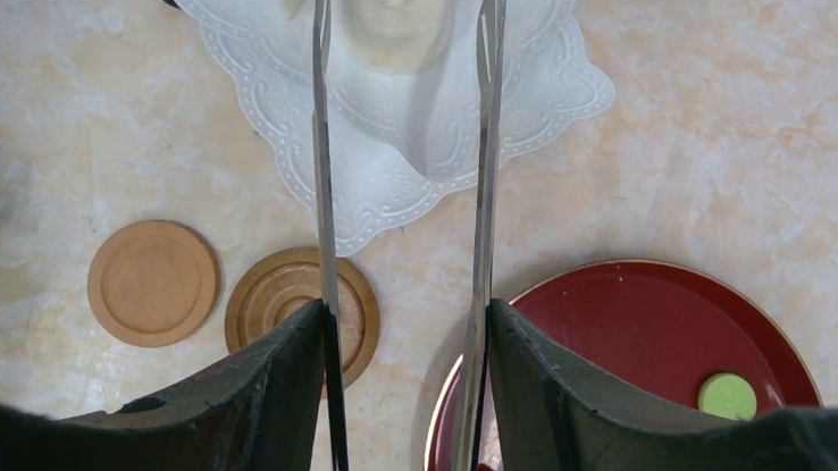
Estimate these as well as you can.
> Sweeping the orange disc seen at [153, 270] farther from the green round sweet: fingers go on which side of the orange disc, right or left, in the camera view?
Options: left | right
right
> Which direction, left or right, must x grow across the image so that the orange disc gets a larger x than the green round sweet?
Options: left | right
left
> Scanning this photo from bottom to top, which do you reach first, the green round sweet or the orange disc?
Options: the orange disc | the green round sweet
the green round sweet
